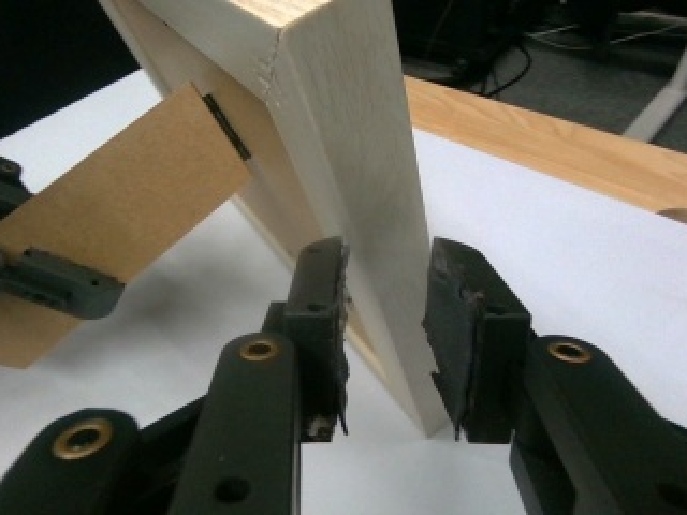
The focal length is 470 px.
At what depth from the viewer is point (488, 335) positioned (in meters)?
0.07

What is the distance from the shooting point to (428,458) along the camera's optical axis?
8.42 inches

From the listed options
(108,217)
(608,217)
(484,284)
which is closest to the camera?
(484,284)

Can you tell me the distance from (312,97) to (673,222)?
29.4 cm

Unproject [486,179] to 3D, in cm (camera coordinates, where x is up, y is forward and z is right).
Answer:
(5.6, 33.6, 10.3)

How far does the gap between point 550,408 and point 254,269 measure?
256mm

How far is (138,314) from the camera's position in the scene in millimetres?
290

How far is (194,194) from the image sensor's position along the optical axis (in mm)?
205

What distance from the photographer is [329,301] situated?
0.08m

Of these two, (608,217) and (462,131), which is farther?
(462,131)

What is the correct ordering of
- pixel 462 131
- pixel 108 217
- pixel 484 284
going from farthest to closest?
1. pixel 462 131
2. pixel 108 217
3. pixel 484 284

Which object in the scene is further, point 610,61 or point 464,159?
point 610,61

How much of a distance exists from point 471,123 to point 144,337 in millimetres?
319

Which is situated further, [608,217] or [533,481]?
[608,217]

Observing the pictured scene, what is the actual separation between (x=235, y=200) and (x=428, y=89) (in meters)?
0.24

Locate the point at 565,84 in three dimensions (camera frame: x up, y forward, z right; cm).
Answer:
(57.8, 155.5, 74.3)

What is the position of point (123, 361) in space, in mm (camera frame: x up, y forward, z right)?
(-60, 268, -127)

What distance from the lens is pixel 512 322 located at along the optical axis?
2.93 inches

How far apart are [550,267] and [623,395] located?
23.5 centimetres

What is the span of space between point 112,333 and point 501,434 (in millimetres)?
262

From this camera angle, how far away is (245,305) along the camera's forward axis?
28.4 cm

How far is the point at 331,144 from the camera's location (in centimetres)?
9.3

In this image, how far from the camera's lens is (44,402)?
25.6cm
